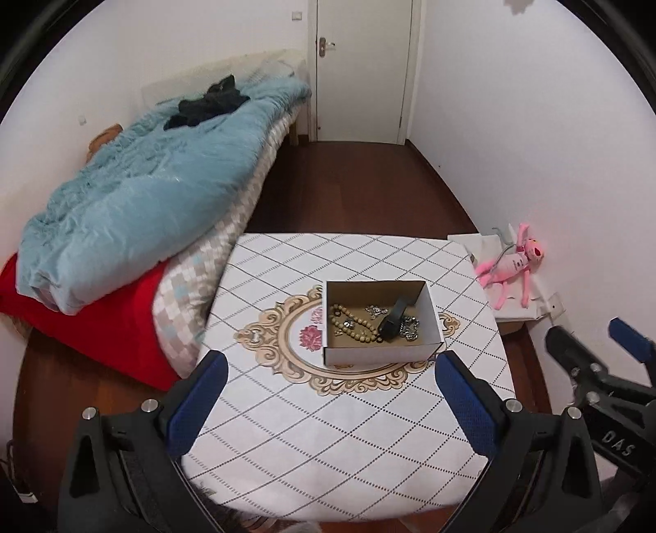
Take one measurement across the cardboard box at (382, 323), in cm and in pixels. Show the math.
Physical size ≈ 13.8 cm
Endpoints: (382, 280), (383, 364)
Size in the image = sqrt((383 - 382)^2 + (364 - 280)^2) = 84 px
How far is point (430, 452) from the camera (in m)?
0.29
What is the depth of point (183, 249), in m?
0.50
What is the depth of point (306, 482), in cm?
26.8
